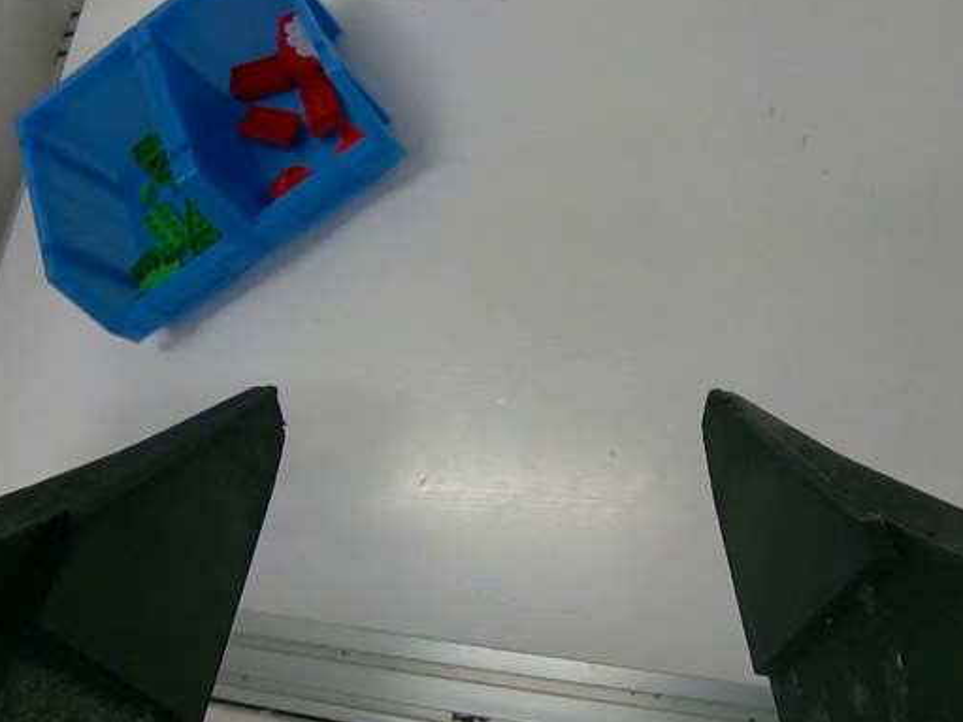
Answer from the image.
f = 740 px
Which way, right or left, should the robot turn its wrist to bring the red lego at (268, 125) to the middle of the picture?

Left.

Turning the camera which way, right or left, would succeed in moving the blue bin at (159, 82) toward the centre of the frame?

Left.

